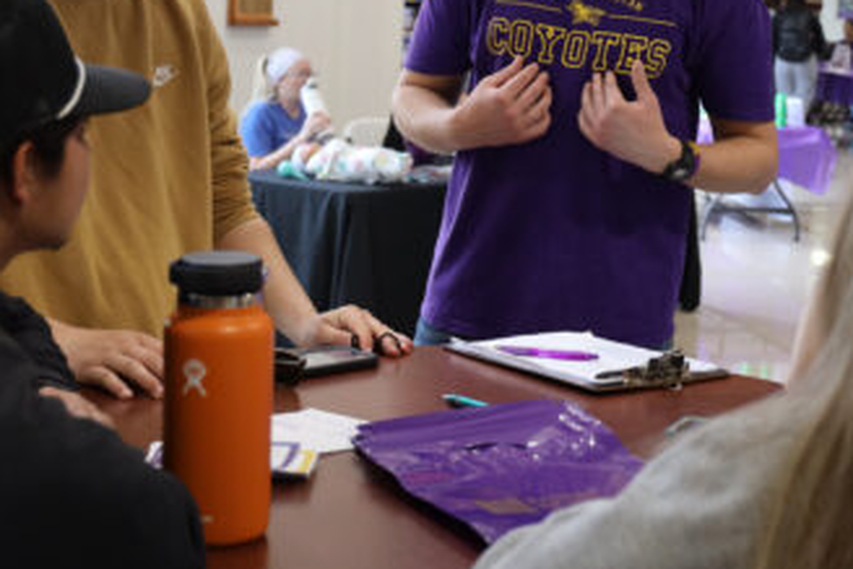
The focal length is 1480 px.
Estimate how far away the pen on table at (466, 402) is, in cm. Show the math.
Opposite edges: (442, 395), (489, 405)
True size parallel to the image plane ≈ 5.4 cm
Size in the image = sqrt((489 - 442)^2 + (405 - 395)^2) = 48 px
Depth = focal length * true size / size in the image = 1480 * 5.4 / 48 = 166.5 cm
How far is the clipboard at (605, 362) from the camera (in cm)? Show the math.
Opposite edges: (449, 343), (726, 373)
True size parallel to the image plane ≈ 35.6 cm
Size in the image = sqrt((726 - 449)^2 + (373 - 343)^2) = 279 px
Depth = focal length * true size / size in the image = 1480 * 35.6 / 279 = 188.8 cm
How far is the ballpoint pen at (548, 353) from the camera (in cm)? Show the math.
Opposite edges: (499, 350), (598, 357)
True size parallel to the image plane ≈ 13.0 cm
Size in the image = sqrt((598 - 499)^2 + (357 - 350)^2) = 99 px
Depth = focal length * true size / size in the image = 1480 * 13.0 / 99 = 194.3 cm
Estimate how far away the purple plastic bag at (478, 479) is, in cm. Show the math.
Opposite edges: (354, 442), (639, 467)
True size parallel to the image plane ≈ 28.1 cm
Size in the image = sqrt((639 - 354)^2 + (467 - 442)^2) = 286 px
Depth = focal length * true size / size in the image = 1480 * 28.1 / 286 = 145.4 cm
